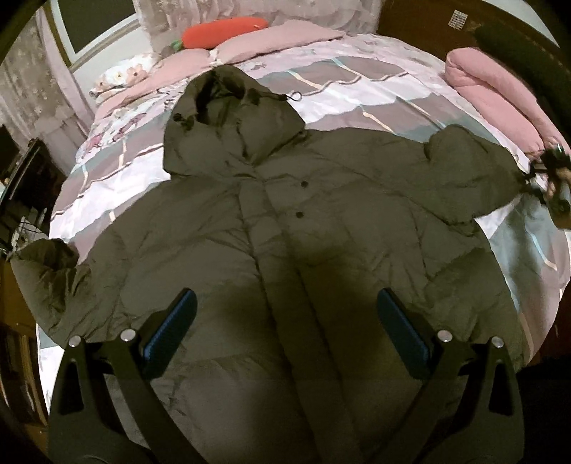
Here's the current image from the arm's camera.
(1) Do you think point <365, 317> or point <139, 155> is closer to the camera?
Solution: point <365, 317>
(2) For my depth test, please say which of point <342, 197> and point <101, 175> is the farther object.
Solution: point <101, 175>
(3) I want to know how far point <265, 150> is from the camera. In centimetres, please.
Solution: 31.7
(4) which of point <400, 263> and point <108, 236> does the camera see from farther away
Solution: point <108, 236>
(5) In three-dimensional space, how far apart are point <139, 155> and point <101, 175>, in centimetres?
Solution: 14.3
